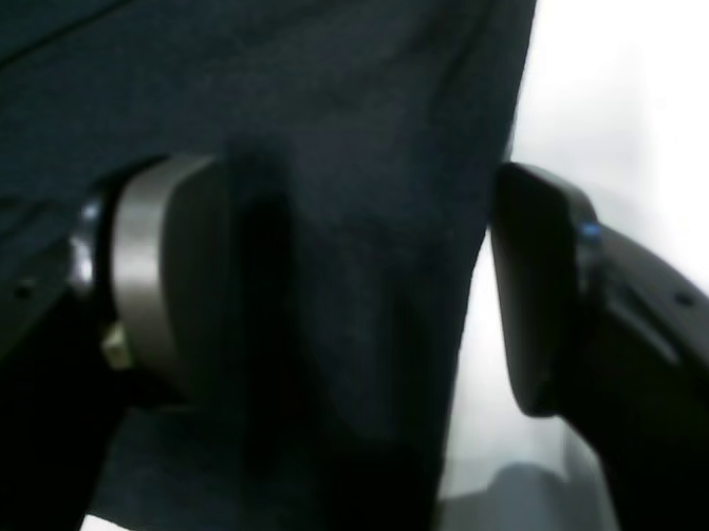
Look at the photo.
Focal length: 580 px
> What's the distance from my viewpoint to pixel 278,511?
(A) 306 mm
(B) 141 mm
B
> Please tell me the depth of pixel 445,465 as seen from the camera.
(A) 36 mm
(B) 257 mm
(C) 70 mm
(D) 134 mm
D
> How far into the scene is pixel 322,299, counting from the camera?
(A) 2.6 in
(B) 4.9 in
B
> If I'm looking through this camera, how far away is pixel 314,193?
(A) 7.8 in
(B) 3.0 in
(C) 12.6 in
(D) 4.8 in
D
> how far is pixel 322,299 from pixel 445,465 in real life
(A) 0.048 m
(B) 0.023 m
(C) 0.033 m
A
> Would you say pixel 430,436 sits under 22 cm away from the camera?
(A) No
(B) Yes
B
